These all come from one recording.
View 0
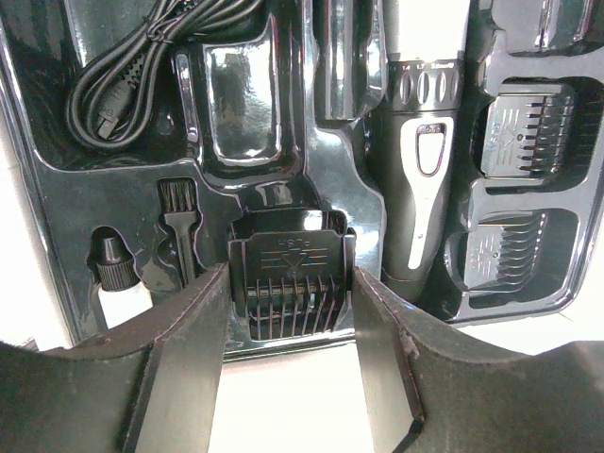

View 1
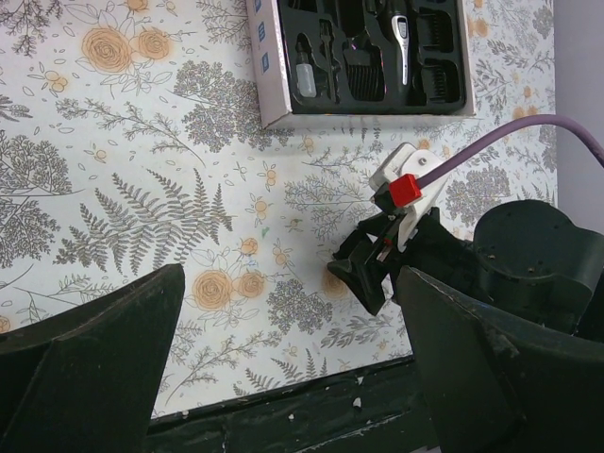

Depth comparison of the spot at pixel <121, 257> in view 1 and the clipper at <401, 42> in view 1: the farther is the clipper at <401, 42> in view 1.
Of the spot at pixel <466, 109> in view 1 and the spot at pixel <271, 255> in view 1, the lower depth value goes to the spot at pixel <271, 255> in view 1.
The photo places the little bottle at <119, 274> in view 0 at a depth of 6.1 inches.
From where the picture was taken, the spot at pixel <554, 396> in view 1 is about 2.4 inches away.
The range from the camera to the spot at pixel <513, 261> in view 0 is 7.7 inches.
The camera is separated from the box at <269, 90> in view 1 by 14.3 inches.
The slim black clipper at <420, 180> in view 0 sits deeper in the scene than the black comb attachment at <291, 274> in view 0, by 0.9 inches.
